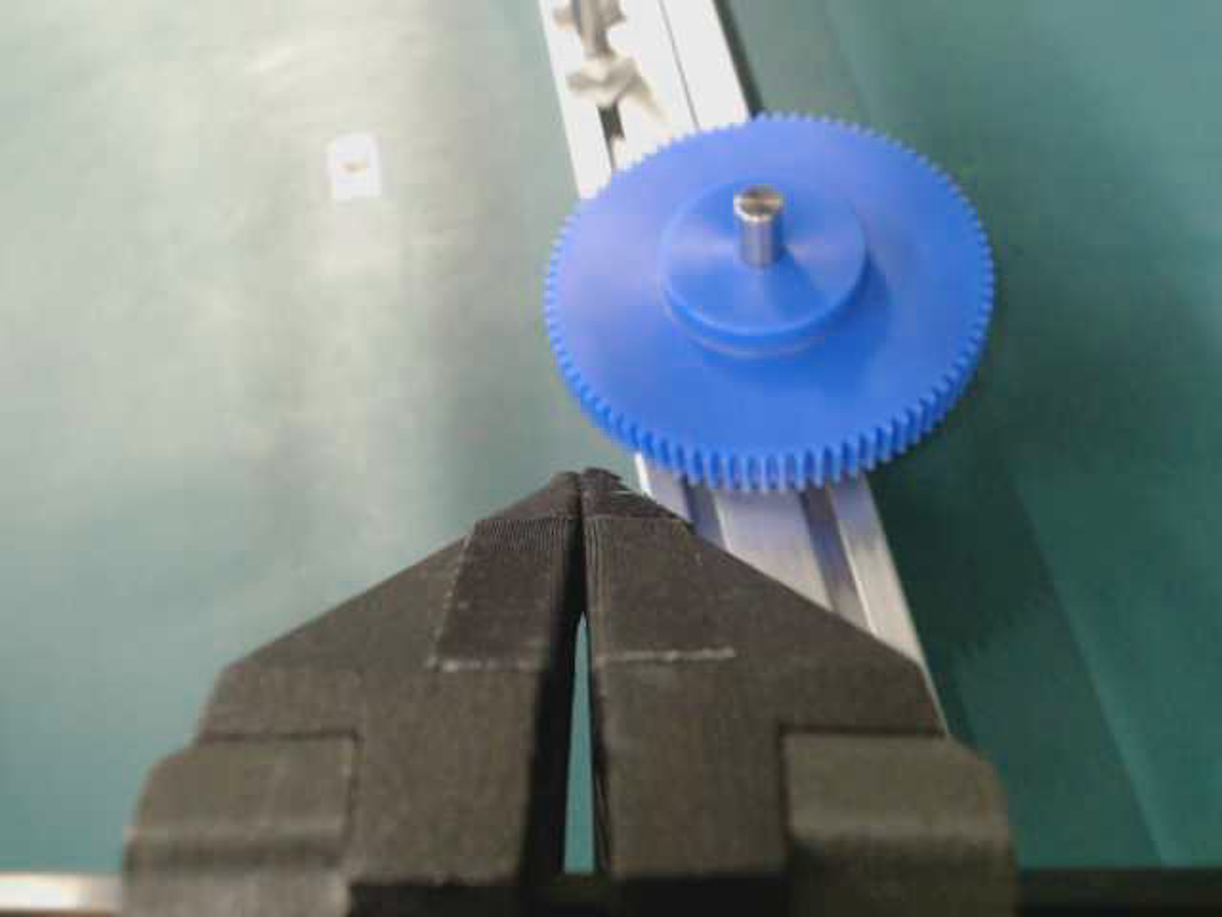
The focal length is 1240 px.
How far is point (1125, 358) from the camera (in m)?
0.358
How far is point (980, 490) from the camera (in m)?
0.344
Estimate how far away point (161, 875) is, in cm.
7.4
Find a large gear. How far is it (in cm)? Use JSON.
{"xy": [795, 371], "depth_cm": 31.4}
